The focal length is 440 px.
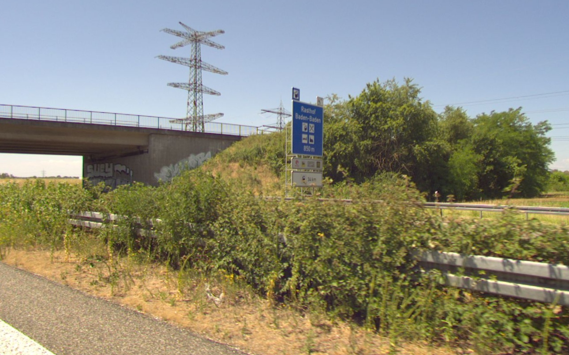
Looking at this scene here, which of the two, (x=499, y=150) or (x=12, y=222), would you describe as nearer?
(x=12, y=222)

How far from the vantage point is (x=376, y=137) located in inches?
1773

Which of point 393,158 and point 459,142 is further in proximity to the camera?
point 459,142

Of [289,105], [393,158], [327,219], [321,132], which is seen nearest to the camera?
[327,219]

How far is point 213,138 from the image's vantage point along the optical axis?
48995 millimetres

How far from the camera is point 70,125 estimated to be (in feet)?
140

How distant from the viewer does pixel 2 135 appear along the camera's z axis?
41970 millimetres

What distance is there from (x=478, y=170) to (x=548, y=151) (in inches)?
1325

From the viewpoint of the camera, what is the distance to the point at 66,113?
1680 inches

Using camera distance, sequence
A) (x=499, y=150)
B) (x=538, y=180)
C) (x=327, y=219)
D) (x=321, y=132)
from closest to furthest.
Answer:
1. (x=327, y=219)
2. (x=321, y=132)
3. (x=499, y=150)
4. (x=538, y=180)

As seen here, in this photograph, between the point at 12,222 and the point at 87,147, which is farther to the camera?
the point at 87,147

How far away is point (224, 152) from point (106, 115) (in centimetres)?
1270

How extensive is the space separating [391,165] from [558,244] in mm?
43247

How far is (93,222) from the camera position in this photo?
8.49 m

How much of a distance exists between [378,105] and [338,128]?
222 inches

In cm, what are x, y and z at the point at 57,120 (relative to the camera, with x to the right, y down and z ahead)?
(-2384, -578, 4613)

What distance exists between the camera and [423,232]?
13.6ft

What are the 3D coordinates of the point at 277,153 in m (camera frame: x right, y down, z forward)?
(-0.73, -2.50, 46.51)

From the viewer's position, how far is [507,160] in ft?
196

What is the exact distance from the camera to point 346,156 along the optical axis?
136ft

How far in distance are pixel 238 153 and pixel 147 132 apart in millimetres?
9681

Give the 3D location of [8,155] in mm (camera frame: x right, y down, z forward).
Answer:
(-33161, -2600, 52732)

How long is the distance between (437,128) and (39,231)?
157 ft
